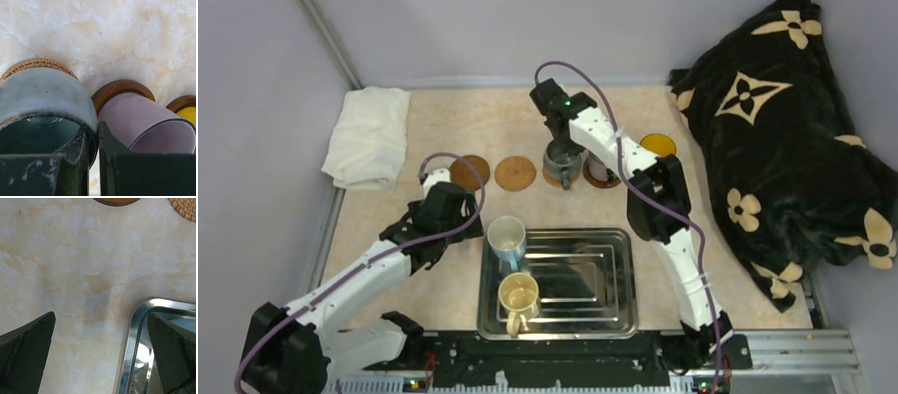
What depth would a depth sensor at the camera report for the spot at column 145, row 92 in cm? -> 22 cm
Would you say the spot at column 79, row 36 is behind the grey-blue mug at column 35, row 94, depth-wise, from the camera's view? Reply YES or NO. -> YES
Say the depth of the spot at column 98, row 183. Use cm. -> 27 cm
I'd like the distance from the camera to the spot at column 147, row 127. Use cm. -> 13 cm
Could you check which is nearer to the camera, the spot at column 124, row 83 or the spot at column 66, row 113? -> The spot at column 66, row 113
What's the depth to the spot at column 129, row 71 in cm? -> 22 cm
